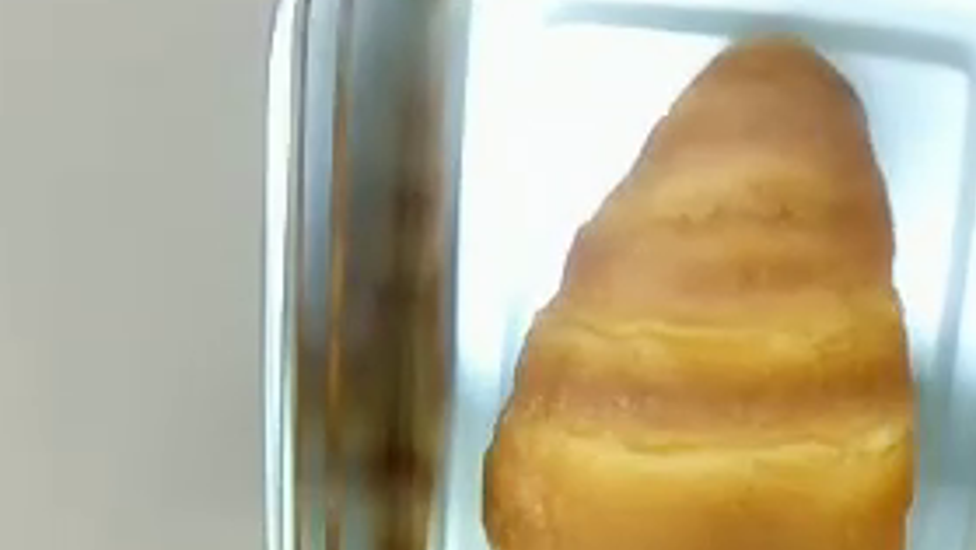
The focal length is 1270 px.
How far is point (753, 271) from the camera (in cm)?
18.0
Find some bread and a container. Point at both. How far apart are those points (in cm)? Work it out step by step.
Bread: pixel (704, 481), depth ≈ 18.0 cm
Container: pixel (285, 436), depth ≈ 17.5 cm
Difference in the image plane ≈ 6.0 cm
Depth difference = 18.0 - 17.5 = 0.5 cm
Straight-line distance = sqrt(difference in the image plane^2 + depth difference^2) = sqrt(6.0^2 + 0.5^2) = 6.0 cm
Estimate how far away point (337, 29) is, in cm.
16.5
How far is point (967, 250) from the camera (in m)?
0.21
